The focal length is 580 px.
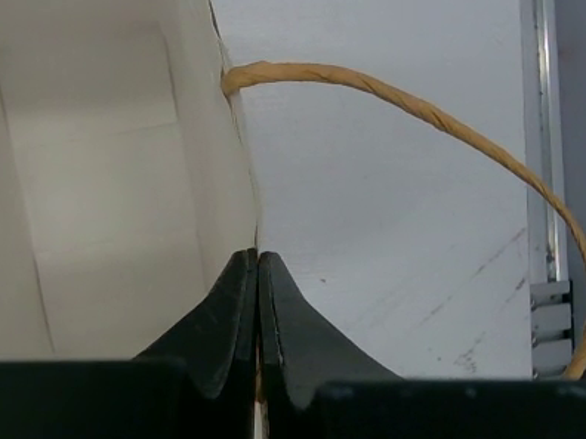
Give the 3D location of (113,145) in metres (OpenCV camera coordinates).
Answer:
(-0.115, -0.047, 0.365)

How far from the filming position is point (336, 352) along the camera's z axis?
0.086 meters

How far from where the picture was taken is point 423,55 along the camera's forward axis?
1.371 feet

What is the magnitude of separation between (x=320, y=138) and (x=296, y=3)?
9.4cm

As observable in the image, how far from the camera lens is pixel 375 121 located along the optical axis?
16.34 inches

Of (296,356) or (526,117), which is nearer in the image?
(296,356)

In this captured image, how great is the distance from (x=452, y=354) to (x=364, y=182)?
0.476 ft

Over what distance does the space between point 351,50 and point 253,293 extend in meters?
0.325

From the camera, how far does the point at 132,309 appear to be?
377 millimetres

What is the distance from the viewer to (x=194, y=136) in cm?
36.8

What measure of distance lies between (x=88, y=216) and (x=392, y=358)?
0.782 feet

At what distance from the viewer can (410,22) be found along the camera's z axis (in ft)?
1.358

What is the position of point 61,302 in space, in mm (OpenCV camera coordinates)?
(-149, 53, 367)

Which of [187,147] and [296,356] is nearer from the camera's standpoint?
[296,356]

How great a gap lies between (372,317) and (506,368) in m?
0.115

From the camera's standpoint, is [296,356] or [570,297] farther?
[570,297]

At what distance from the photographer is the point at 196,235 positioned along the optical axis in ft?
1.248

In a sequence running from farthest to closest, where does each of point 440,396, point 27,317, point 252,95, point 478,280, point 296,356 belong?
1. point 478,280
2. point 252,95
3. point 27,317
4. point 296,356
5. point 440,396

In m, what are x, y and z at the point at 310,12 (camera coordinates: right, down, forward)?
(0.011, -0.144, 0.399)

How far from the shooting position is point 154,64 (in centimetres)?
36.3

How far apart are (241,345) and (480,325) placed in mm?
389

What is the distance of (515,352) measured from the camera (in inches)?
17.77

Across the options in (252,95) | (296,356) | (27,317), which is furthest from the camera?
(252,95)
